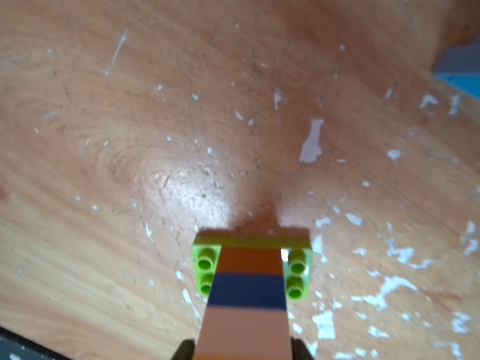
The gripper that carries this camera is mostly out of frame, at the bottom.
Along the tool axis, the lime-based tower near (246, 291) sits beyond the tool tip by 0.6 in.
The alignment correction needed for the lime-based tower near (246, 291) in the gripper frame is 0.1 in to the right and 0.5 in up.
